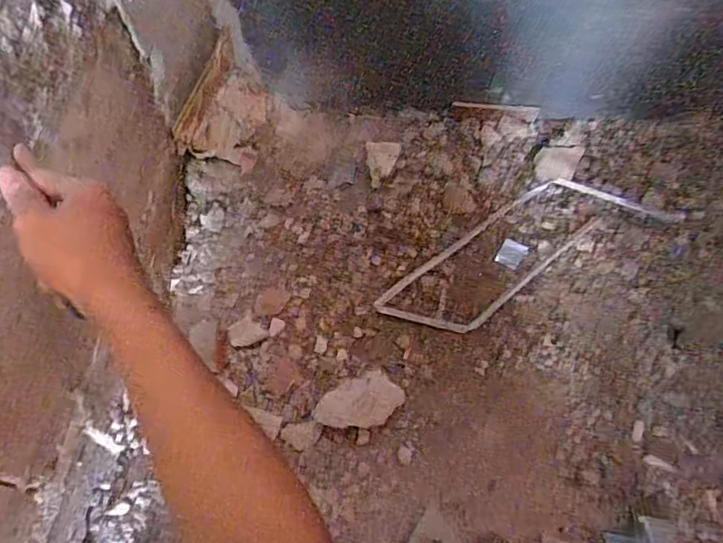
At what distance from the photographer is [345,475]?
2.133 ft

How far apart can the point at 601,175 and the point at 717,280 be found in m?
0.253

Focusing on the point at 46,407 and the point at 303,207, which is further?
the point at 303,207

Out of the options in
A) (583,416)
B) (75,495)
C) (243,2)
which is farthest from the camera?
(243,2)

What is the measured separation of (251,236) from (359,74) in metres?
0.355

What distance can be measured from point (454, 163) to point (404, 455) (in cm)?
49.3

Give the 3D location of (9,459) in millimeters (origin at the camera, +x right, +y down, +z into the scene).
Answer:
(-294, 157, 432)

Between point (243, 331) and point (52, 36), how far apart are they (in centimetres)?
42.4

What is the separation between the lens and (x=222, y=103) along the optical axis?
2.655ft

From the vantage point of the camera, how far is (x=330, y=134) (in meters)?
0.910

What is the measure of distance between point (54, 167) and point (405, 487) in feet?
1.727

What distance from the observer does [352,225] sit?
828mm

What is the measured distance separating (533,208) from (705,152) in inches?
12.22

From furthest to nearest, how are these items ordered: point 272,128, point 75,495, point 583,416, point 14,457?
point 272,128
point 583,416
point 75,495
point 14,457

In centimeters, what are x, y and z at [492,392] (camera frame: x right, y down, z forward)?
(18.4, 17.0, 72.1)

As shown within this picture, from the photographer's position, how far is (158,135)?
2.234ft

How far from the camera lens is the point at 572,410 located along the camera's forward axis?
70.4 centimetres

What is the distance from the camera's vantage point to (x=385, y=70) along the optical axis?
2.984 ft

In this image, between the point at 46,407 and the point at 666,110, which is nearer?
the point at 46,407

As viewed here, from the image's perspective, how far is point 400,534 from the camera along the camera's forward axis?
1.980ft

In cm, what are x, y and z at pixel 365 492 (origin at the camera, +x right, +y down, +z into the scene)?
(0.5, 27.5, 63.9)

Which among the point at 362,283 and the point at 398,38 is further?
the point at 398,38

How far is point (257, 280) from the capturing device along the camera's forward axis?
0.791 meters
